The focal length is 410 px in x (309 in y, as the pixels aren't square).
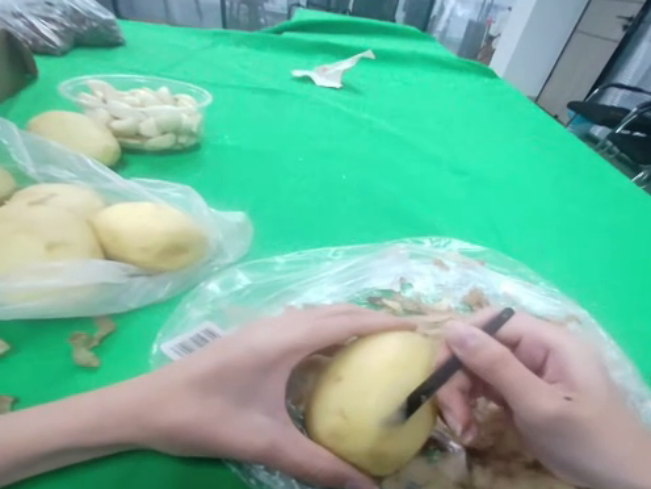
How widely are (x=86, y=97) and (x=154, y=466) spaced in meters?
0.469

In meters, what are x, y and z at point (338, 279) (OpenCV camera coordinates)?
(0.010, 0.033, 0.291)

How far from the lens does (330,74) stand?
894mm

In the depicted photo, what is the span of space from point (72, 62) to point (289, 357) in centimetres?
83.4

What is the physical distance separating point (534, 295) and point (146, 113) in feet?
1.432

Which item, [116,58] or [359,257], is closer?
[359,257]

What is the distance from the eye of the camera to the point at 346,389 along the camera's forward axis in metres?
0.170

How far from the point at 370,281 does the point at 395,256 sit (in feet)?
0.124

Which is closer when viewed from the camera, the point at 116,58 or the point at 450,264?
the point at 450,264

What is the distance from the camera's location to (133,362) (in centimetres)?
23.2

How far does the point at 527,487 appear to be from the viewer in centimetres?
16.5

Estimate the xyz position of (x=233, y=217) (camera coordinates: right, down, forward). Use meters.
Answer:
(-0.072, -0.028, 0.352)

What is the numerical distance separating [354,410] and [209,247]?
0.196m

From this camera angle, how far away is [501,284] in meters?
0.305

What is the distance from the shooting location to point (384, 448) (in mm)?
154

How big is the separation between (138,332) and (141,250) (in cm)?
6.6

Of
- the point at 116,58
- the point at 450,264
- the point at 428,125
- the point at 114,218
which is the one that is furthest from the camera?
the point at 116,58

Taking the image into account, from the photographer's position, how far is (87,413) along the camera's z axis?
15.8 centimetres

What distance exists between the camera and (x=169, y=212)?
292 mm

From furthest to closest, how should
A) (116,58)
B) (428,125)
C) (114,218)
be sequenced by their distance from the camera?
(116,58), (428,125), (114,218)

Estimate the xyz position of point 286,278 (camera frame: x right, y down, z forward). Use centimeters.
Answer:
(-2.4, 2.9, 26.7)

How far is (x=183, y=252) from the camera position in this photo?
0.290 meters
